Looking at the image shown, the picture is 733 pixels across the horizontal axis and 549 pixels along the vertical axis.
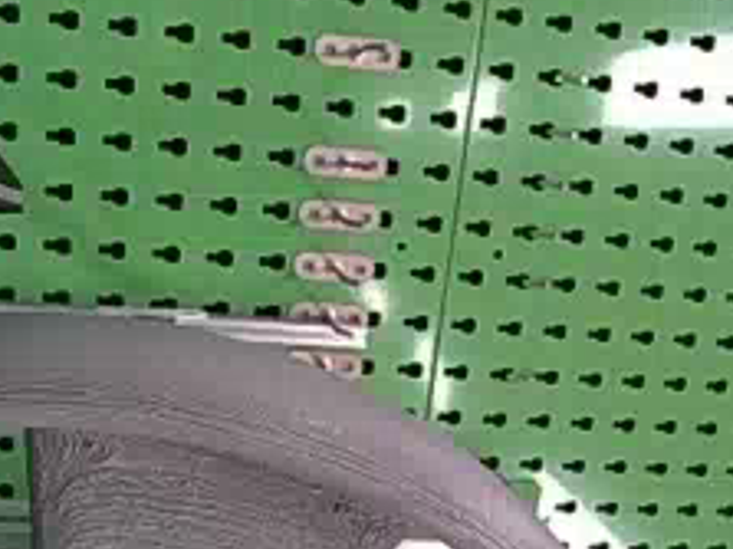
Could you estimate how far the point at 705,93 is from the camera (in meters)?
0.741

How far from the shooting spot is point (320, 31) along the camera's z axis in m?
0.650

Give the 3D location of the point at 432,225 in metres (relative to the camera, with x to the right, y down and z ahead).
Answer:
(0.065, -0.049, 0.728)

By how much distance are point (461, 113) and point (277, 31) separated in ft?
0.622

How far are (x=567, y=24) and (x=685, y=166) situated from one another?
190mm

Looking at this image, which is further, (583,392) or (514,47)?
(583,392)

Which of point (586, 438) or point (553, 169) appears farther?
point (586, 438)

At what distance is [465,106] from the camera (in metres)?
0.692

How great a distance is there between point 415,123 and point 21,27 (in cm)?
36.4

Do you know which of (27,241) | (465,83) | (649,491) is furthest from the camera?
(649,491)

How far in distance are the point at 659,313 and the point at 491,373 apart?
0.619 feet

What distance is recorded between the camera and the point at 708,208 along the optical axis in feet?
2.511

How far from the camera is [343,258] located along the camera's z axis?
696 mm

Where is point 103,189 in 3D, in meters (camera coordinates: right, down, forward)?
(-0.242, -0.078, 0.636)

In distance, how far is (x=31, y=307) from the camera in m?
0.644

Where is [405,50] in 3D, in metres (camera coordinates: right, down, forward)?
(0.035, -0.208, 0.673)

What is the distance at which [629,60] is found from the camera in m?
0.717

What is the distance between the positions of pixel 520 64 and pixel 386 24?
0.446 feet

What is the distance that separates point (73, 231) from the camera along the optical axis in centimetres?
63.8

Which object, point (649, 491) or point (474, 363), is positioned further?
point (649, 491)

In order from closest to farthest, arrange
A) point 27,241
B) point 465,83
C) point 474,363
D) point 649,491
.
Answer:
point 27,241
point 465,83
point 474,363
point 649,491

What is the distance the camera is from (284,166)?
67.1 centimetres

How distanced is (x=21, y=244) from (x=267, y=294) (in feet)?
0.767
